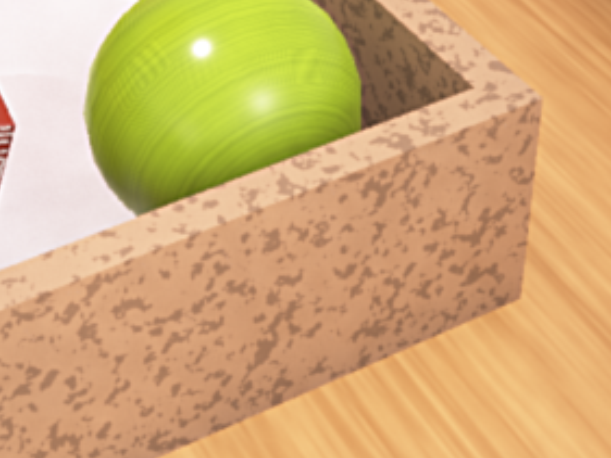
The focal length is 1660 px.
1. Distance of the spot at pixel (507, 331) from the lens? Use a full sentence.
The camera sees the spot at pixel (507, 331) at a depth of 19.0 in.
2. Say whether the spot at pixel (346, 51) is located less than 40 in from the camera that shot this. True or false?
true
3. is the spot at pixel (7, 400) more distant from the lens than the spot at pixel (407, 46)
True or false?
false
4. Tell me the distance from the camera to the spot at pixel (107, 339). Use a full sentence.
Looking through the camera, the spot at pixel (107, 339) is about 16.1 in away.
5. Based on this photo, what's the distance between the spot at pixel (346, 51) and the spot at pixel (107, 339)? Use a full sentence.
The distance from the spot at pixel (346, 51) to the spot at pixel (107, 339) is 4.3 in.
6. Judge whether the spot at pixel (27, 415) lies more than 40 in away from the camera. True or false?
false
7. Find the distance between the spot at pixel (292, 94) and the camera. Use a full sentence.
Relative to the camera, the spot at pixel (292, 94) sits at a depth of 17.1 in.
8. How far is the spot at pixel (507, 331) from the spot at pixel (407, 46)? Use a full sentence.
The distance of the spot at pixel (507, 331) from the spot at pixel (407, 46) is about 3.4 in.
